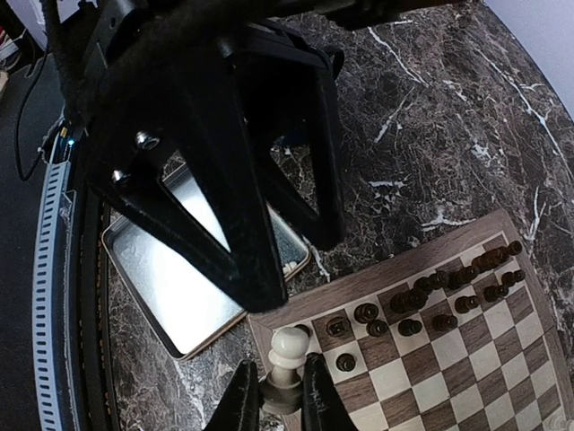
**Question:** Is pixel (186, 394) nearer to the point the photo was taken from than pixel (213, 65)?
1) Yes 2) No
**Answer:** 2)

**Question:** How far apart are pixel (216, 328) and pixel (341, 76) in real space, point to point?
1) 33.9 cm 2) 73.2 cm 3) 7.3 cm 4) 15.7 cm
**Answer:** 1)

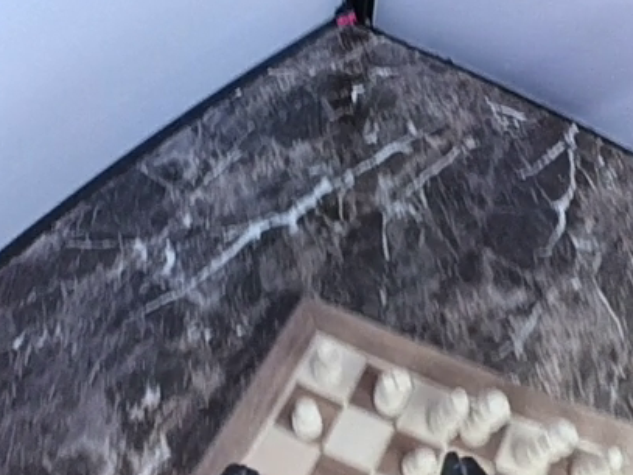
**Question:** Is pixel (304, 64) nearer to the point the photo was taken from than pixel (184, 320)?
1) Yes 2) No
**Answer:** 2)

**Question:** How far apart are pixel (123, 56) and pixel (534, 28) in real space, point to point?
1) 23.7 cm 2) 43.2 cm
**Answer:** 2)

